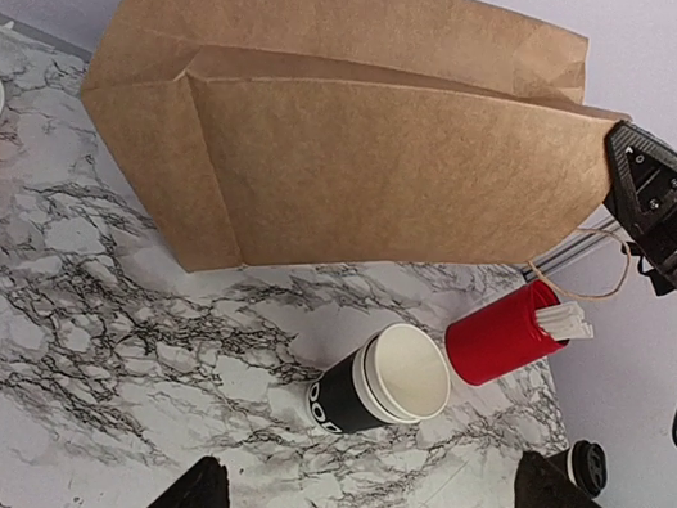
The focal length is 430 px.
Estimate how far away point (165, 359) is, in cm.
34.3
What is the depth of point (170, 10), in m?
0.191
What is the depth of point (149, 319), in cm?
35.1
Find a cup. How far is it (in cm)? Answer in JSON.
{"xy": [393, 380], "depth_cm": 35.5}
